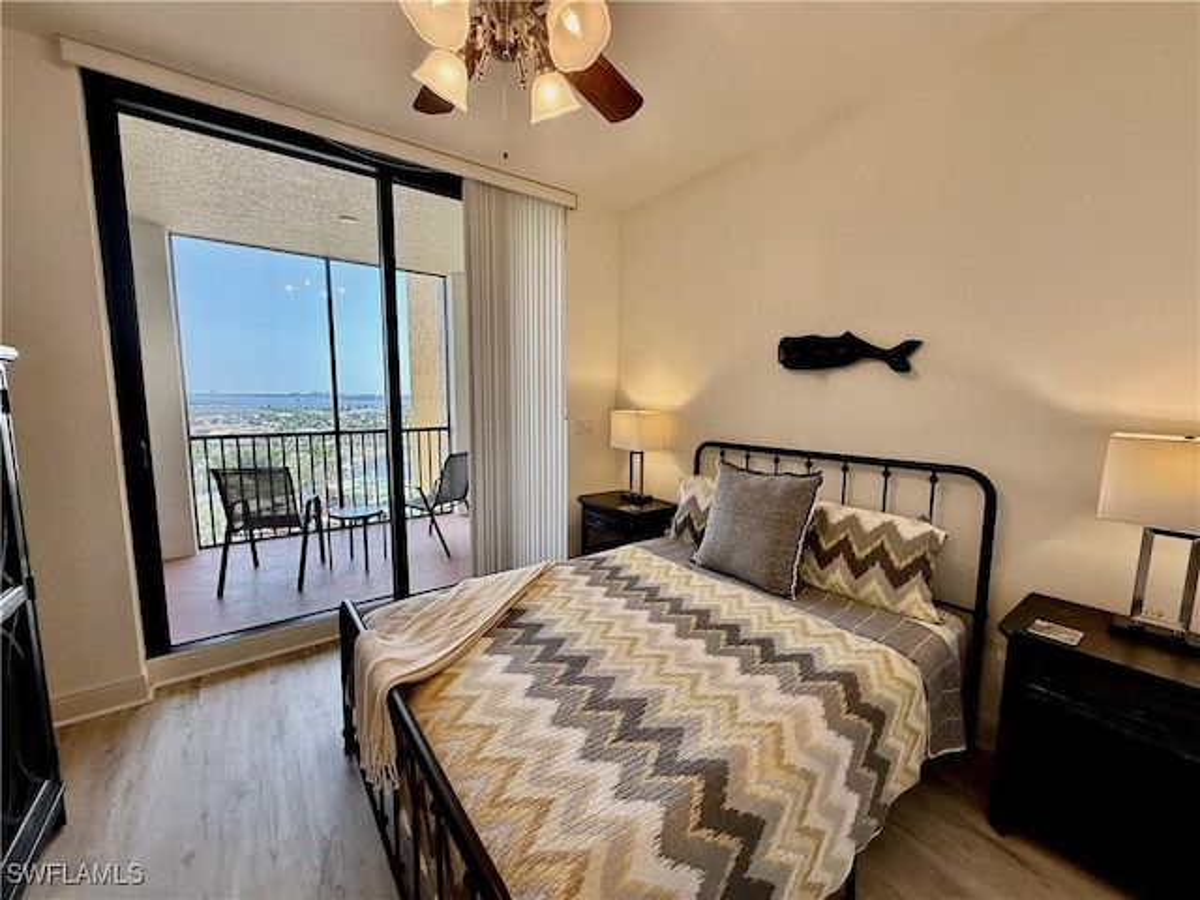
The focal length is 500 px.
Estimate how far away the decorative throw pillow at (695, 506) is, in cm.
258.6
